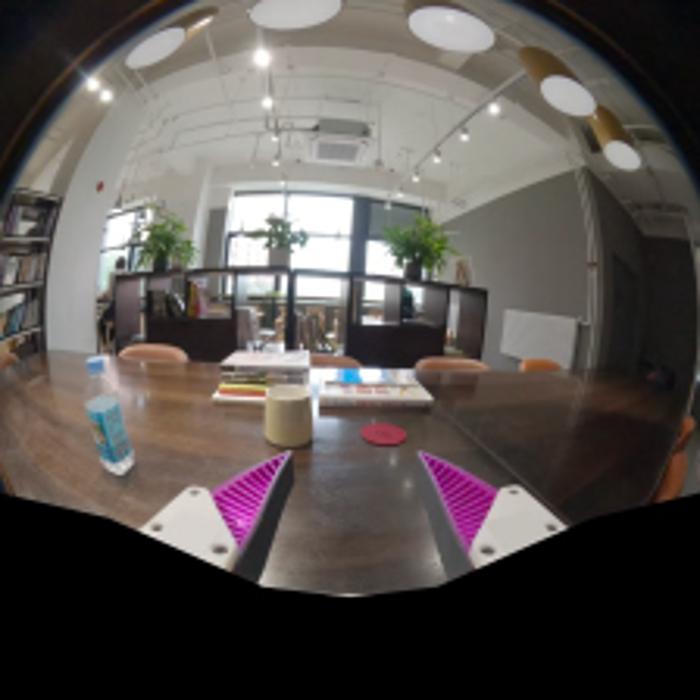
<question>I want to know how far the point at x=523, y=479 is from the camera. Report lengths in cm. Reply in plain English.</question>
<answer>Its depth is about 33 cm.</answer>
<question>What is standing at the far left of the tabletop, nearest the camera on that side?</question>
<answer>A bottle with a blue label</answer>
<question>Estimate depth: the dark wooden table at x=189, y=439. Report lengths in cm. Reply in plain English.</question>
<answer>Around 41 cm.</answer>
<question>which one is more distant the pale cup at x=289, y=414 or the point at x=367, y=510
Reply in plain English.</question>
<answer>The pale cup at x=289, y=414 is the more distant one.</answer>
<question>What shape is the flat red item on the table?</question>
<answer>Round, like a disc</answer>
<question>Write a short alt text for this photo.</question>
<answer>A gripper reaches over a dark wooden table holding a few everyday items in a bright room with plants and shelves.</answer>
